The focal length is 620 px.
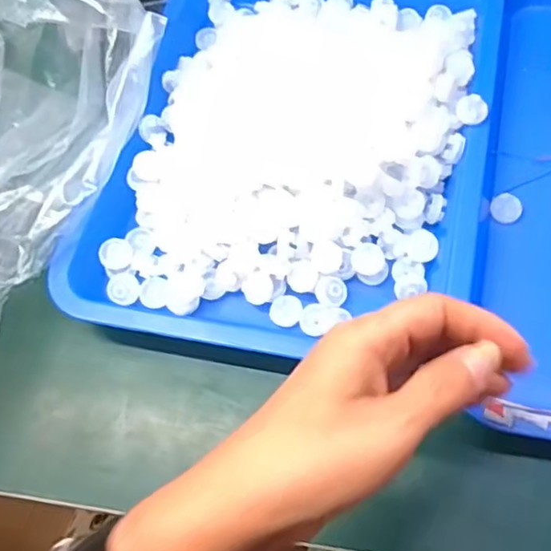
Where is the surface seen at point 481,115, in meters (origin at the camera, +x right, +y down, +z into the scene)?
(0.141, -0.109, 0.412)

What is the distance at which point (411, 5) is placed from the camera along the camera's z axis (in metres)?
0.49

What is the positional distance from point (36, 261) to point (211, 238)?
0.354ft

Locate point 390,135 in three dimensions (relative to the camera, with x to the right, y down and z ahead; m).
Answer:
(0.078, -0.094, 0.413)

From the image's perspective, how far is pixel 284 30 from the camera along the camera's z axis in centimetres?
49.7

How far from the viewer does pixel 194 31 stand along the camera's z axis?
1.722 ft

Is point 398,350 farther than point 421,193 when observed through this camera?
No

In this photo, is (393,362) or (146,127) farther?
(146,127)

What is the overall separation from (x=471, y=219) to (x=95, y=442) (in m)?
0.28

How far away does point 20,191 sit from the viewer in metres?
0.45

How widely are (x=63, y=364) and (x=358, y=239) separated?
0.21m

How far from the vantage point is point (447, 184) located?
1.397 feet

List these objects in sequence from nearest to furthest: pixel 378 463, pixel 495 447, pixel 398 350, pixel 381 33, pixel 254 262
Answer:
pixel 378 463 < pixel 398 350 < pixel 495 447 < pixel 254 262 < pixel 381 33

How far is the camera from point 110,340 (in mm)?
429

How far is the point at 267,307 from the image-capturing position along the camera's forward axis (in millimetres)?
413

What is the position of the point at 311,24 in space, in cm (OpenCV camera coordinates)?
(3.0, -19.7, 49.4)

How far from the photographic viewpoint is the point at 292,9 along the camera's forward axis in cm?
50.7

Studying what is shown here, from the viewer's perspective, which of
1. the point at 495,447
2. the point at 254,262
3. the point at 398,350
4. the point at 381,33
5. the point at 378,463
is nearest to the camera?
the point at 378,463

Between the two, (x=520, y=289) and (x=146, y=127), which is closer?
(x=520, y=289)

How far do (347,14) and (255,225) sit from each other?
0.654 ft

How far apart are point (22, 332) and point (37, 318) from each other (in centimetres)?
1.4

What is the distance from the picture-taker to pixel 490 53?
0.45m
